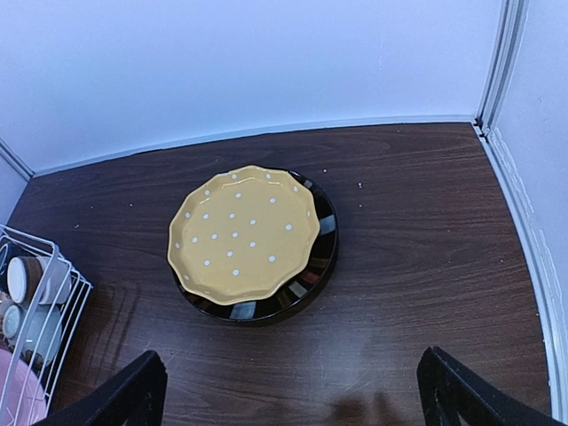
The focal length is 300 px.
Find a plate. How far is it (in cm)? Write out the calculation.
Pixel: (245, 230)
Endpoints: (168, 254), (316, 217)
Size in the image = √((316 - 168)² + (254 - 217)²) = 153 px
Real size ≈ 19.1 cm
Depth = focal length · real size / size in the image = 300 · 19.1 / 153 = 37.5 cm
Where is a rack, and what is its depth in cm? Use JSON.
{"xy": [74, 310], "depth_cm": 35.6}
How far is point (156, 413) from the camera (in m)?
0.08
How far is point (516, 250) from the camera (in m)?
0.32
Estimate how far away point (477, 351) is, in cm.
26.3
